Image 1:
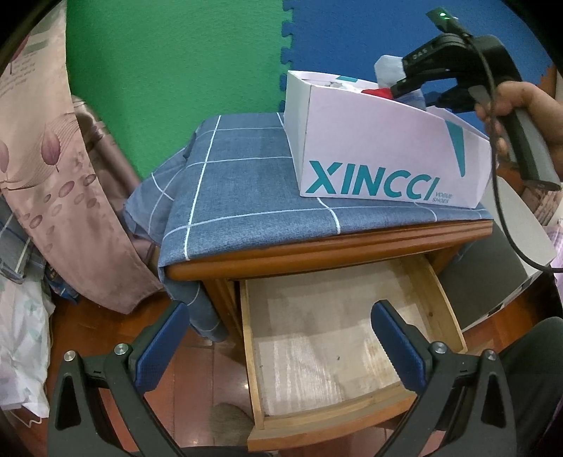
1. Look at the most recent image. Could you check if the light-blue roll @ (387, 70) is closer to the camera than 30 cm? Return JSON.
{"estimate": true}
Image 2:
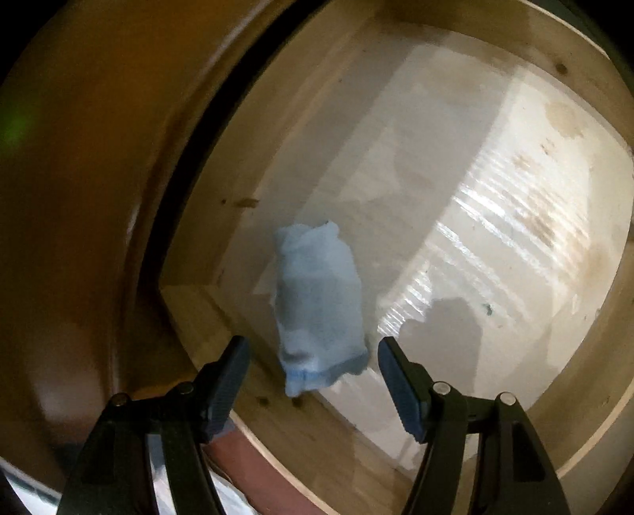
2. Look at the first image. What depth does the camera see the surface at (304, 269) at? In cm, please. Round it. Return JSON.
{"estimate_cm": 19}
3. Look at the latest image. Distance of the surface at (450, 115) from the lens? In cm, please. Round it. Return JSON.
{"estimate_cm": 8}
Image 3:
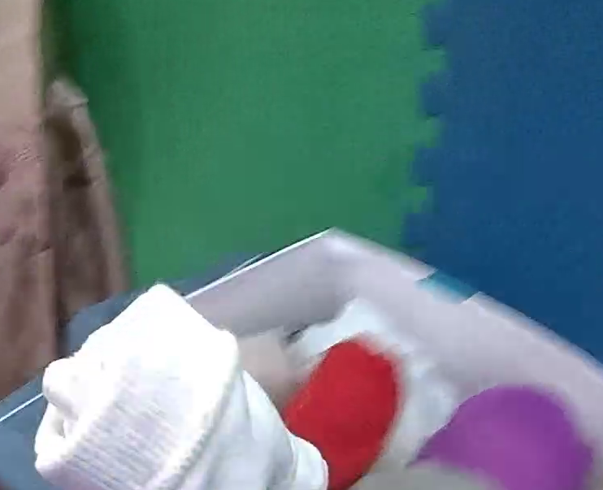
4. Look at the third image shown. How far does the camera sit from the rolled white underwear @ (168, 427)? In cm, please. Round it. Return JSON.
{"estimate_cm": 10}
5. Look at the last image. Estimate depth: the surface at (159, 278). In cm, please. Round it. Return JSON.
{"estimate_cm": 79}
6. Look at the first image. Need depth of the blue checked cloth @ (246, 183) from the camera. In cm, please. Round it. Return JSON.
{"estimate_cm": 23}
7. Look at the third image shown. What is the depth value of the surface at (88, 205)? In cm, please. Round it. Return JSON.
{"estimate_cm": 81}
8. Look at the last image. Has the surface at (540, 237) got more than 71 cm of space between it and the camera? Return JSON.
{"estimate": false}
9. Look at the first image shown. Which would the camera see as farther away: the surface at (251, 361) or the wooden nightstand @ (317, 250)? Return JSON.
{"estimate": "surface at (251, 361)"}
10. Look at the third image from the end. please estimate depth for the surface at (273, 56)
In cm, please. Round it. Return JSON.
{"estimate_cm": 38}
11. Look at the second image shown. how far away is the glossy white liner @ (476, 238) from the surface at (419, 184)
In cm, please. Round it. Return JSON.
{"estimate_cm": 3}
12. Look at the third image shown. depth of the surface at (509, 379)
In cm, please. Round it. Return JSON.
{"estimate_cm": 34}
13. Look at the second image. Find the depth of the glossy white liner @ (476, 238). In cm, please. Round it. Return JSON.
{"estimate_cm": 8}
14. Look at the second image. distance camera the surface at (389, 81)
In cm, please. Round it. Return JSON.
{"estimate_cm": 10}
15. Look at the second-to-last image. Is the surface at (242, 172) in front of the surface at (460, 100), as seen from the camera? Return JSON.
{"estimate": false}
